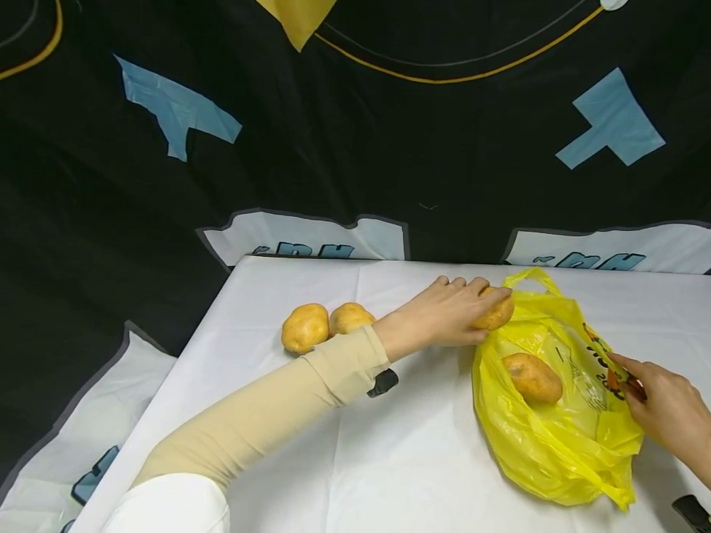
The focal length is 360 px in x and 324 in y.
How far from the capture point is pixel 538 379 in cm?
43.9

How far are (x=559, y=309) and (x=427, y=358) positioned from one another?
0.228m

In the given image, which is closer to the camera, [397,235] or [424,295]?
[424,295]

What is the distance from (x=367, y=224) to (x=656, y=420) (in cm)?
50.9

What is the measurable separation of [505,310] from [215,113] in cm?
47.8

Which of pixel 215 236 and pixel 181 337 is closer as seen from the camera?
pixel 181 337

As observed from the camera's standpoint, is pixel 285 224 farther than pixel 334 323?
Yes

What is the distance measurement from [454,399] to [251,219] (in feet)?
1.600

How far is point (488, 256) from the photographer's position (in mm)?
656

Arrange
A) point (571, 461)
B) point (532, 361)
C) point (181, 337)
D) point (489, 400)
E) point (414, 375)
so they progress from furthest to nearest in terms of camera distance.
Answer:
point (181, 337)
point (414, 375)
point (532, 361)
point (489, 400)
point (571, 461)

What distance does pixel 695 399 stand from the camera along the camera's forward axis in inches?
12.89

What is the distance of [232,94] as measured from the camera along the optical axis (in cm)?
48.0

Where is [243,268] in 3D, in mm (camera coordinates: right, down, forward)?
(-210, 4, 730)

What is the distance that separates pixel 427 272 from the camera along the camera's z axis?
2.274ft

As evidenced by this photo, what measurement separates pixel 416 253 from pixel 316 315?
24.4 centimetres

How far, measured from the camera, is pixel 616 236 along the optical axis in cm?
58.7

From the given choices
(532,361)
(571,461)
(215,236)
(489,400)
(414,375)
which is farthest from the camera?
(215,236)

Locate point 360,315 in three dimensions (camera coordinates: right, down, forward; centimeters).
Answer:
(0.9, 8.2, 54.8)

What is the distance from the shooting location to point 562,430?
1.135 feet

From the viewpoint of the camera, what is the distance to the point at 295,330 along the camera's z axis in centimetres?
54.5

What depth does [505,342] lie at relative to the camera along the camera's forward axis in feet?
1.797

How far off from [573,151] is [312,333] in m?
0.461

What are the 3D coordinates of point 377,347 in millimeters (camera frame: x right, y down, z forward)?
(22, 87, 348)
